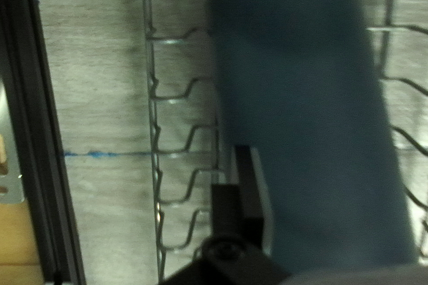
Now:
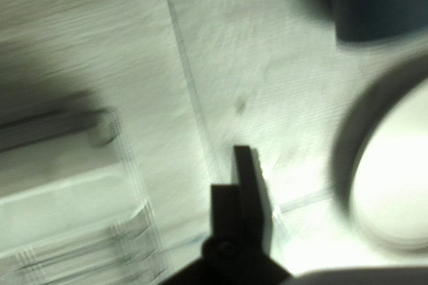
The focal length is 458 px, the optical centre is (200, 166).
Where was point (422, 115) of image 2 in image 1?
out of view
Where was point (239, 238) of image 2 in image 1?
on the gripper
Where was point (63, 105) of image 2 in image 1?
out of view
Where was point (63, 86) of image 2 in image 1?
out of view
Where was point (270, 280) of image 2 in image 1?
on the gripper
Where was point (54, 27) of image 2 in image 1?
out of view
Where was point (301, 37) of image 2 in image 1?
out of view
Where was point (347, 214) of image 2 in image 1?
out of view
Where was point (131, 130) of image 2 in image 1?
out of view
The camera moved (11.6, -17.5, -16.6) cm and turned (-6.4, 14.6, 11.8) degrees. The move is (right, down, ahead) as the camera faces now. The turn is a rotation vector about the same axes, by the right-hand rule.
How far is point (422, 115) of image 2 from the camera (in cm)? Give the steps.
Match in image 1: out of view, so can't triangulate
Estimated depth ~ 44.4 cm
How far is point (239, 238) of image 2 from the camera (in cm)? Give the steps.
Match in image 1: it moves with the camera, so can't triangulate
Estimated depth ~ 10.9 cm
